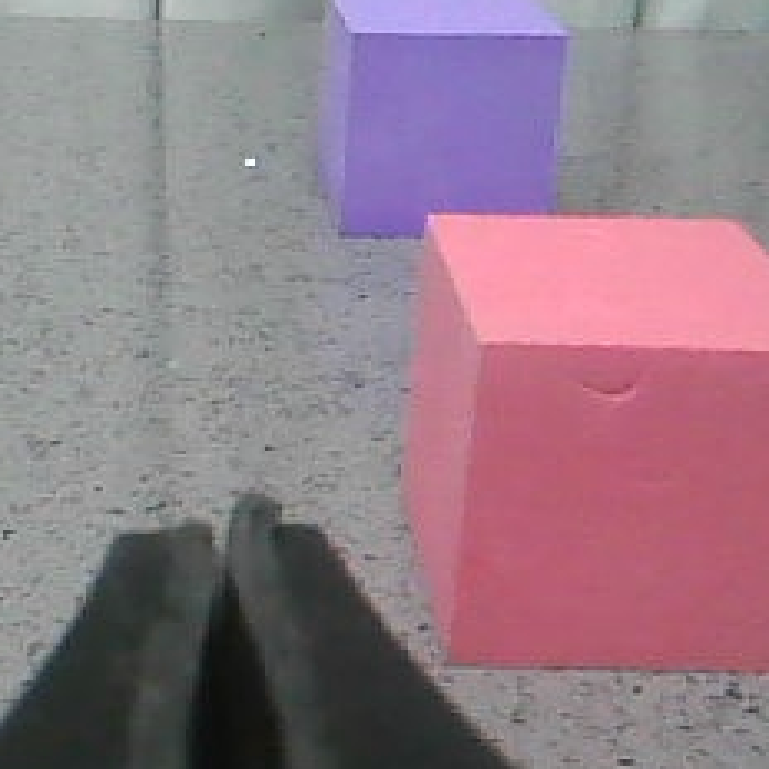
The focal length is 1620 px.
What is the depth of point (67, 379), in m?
0.371
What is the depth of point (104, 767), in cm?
8.3
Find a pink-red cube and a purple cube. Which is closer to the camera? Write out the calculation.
Pink-red cube: pixel (628, 382), depth: about 25.3 cm
Purple cube: pixel (445, 81), depth: about 44.8 cm
Compare the depths: 25.3 < 44.8
Closer to the camera: pink-red cube
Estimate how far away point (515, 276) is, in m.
0.275
